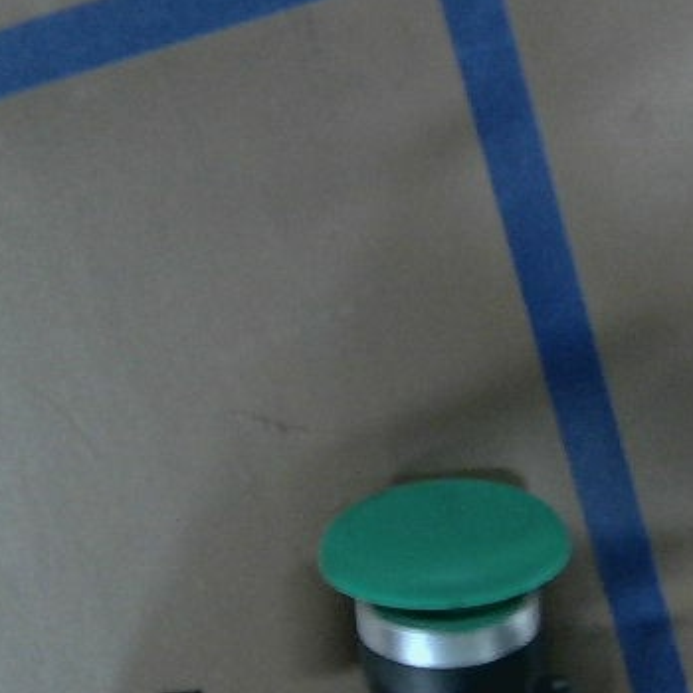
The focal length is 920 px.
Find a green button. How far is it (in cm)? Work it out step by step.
Pixel: (448, 543)
Edge pixels: (323, 544), (569, 544)
Span in the image = 569 - 323 = 246 px
True span ≈ 3.8 cm
Depth = focal length × true span / span in the image = 920 × 3.8 / 246 = 14.2 cm
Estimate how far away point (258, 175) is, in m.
0.154
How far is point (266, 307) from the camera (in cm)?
15.8
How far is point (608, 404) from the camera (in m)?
0.162
